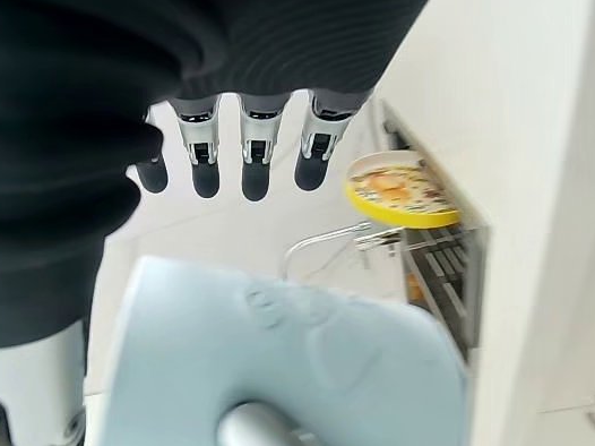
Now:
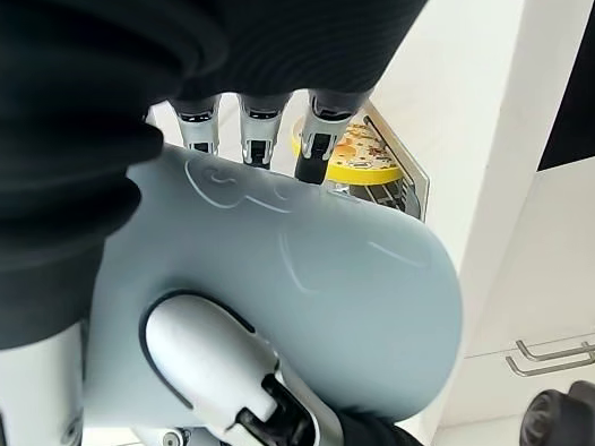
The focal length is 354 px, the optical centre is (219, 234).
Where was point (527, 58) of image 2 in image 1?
[567, 120]
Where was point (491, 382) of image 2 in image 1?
[566, 443]
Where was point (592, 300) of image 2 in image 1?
out of view
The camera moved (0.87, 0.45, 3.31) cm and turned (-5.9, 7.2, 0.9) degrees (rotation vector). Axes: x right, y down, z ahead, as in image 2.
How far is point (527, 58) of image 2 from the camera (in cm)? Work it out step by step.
Same point in image 1: (567, 120)
Lens distortion: small
Without the rotation = (567, 120) rotated by (5.9, -7.2, -0.9) degrees = (498, 88)
Parallax in y = 88 - 58 = 30 px
Pixels from centre = 88 - 234 = -146 px
Depth = (focal length * move down - pixels from centre * move ahead) / parallax = (354 * 0.45 - (-146) * 3.31) / 30 = (159.3 - (-483.26)) / 30 = 642.56 / 30 = 21.4 cm
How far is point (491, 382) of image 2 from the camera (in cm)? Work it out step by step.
Same point in image 1: (566, 443)
Lens distortion: too large to triangulate
Estimated depth ≈ 74.8 cm
